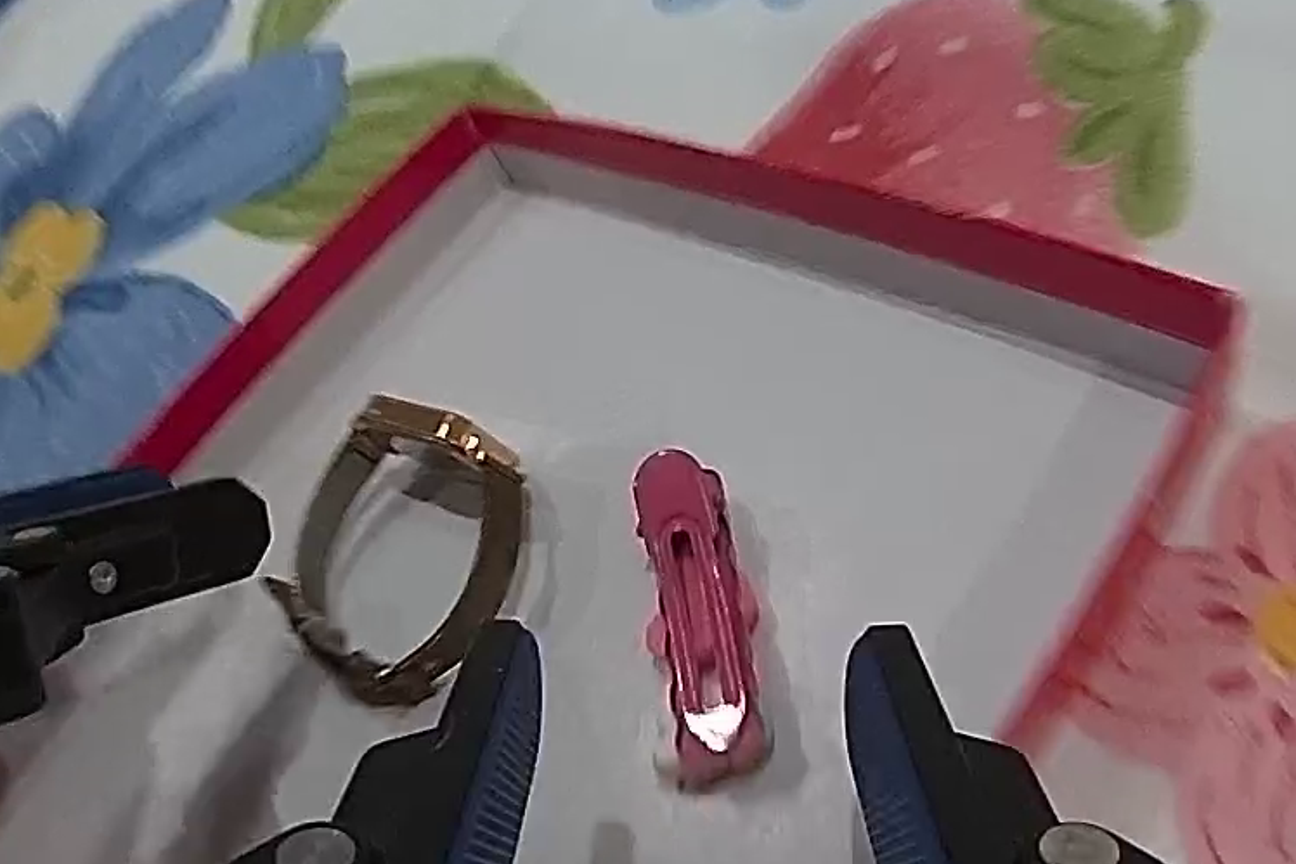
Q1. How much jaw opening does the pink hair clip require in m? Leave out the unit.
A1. 0.020

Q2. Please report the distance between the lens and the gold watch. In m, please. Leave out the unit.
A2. 0.222

